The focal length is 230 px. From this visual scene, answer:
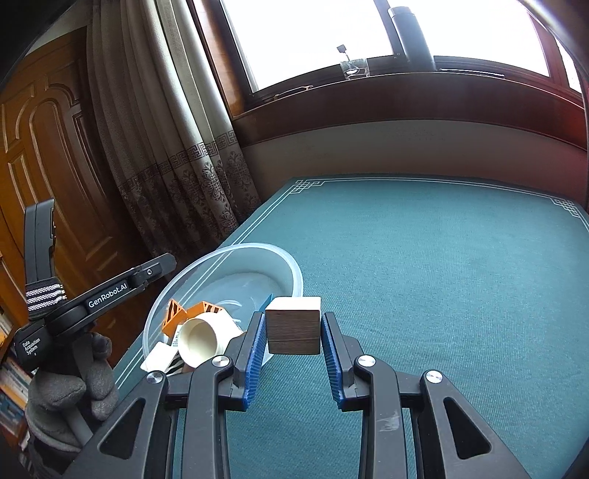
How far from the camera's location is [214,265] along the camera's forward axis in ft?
1.123

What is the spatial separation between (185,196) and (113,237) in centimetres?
45.8

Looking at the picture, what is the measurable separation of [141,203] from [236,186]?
0.437 m

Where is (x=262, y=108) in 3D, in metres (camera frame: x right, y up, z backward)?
(-0.097, 0.441, -0.554)

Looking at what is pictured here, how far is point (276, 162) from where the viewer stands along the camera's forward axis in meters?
0.668

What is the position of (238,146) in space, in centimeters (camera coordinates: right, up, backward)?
(-18.7, 36.7, -66.3)

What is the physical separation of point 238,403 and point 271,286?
0.235 m

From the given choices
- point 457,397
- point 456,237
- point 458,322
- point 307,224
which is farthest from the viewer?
point 307,224

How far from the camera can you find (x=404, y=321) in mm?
199

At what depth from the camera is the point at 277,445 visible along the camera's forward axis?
0.141m

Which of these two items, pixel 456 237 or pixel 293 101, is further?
pixel 293 101

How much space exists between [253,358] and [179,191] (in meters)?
0.912

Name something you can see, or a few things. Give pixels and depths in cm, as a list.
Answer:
- dark wooden cube [292, 329]: 11.2 cm
- green mat [441, 276]: 21.9 cm
- bowl [294, 268]: 25.9 cm

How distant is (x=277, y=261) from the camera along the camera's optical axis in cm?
29.5

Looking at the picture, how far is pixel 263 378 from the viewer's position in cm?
19.7

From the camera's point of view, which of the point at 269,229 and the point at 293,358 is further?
the point at 269,229

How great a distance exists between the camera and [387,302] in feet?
0.731

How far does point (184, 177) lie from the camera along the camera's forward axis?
0.694 m
